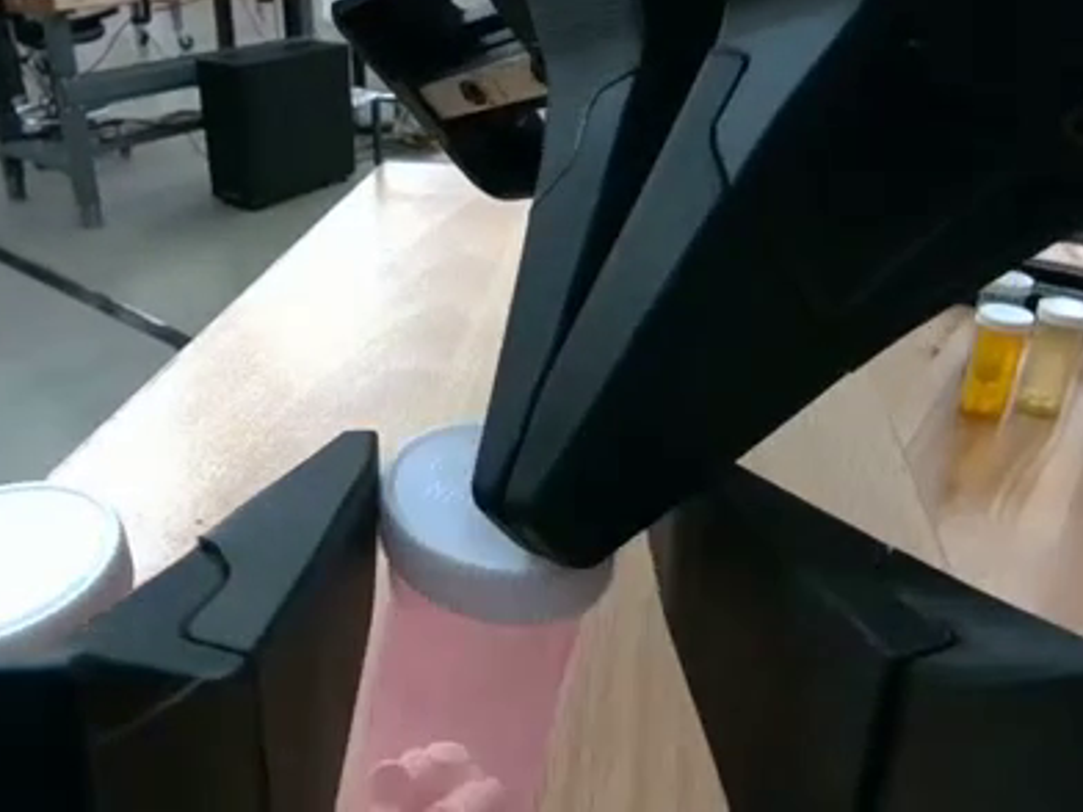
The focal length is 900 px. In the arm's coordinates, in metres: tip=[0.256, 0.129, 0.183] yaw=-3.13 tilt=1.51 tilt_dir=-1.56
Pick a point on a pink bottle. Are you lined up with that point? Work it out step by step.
Pink bottle: at (457, 675)
Spot straight below the gripper: (530, 478)
Offset right in the image ≈ -0.009 m
Offset up in the image ≈ -0.023 m
Image right, in the arm's axes = (cos(yaw), sin(yaw)) = (cos(-3.13), sin(-3.13)) = (-1.000, -0.012)
Image up, in the arm's axes = (-sin(yaw), cos(yaw)) = (0.012, -1.000)
Move = offset right × image right + offset up × image up = -0.009 × (-1.000, -0.012) + (-0.023) × (0.012, -1.000) = (0.009, 0.023) m
New position = tip + move = (0.256, 0.129) + (0.009, 0.023) = (0.265, 0.152) m
Distance to move = √(0.009² + 0.023²) = 0.025 m
Lined up (within 0.02 m)? 0.025 ≥ 0.02, so no
